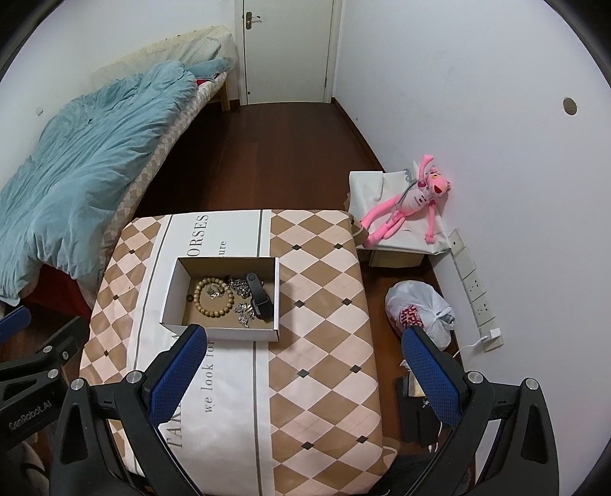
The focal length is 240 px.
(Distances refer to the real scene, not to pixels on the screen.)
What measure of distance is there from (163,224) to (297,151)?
3.939 ft

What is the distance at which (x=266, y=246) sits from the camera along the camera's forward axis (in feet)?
1.53

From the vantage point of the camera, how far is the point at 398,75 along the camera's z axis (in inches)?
33.16

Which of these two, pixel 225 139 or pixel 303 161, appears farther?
pixel 225 139

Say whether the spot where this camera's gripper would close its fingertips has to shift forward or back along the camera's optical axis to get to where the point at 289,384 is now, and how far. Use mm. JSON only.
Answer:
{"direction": "forward", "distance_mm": 195}

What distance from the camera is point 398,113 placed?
3.123ft

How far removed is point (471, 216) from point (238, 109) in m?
2.21

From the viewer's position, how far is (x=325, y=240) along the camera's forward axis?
48.0cm

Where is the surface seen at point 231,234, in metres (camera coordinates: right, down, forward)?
(-0.152, -0.052, 0.477)

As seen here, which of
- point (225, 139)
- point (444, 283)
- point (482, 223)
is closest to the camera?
point (482, 223)

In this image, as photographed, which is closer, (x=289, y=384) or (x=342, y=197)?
(x=289, y=384)

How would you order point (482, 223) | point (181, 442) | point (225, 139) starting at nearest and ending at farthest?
1. point (181, 442)
2. point (482, 223)
3. point (225, 139)

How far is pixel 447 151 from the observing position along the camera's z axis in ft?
2.24

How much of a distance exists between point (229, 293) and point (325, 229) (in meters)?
0.24

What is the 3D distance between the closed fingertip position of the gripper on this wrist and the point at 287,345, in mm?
253

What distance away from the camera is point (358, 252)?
888 millimetres

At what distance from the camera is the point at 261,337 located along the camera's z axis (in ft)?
1.10

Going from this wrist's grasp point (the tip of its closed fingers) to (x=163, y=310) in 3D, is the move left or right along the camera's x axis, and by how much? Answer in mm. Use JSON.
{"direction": "left", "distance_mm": 213}

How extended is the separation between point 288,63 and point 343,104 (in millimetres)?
677

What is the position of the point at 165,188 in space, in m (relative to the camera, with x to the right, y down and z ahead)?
(-0.844, -0.434, 1.215)

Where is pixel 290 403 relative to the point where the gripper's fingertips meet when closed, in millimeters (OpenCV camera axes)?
(-21, 180, 179)

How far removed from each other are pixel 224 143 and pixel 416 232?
4.681 ft

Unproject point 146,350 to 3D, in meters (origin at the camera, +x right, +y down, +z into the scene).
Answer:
(-0.280, 0.161, 0.328)

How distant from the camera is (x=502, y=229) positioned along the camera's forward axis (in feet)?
1.63

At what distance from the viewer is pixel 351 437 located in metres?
0.28

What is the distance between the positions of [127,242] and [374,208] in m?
0.82

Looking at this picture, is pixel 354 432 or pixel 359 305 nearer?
pixel 354 432
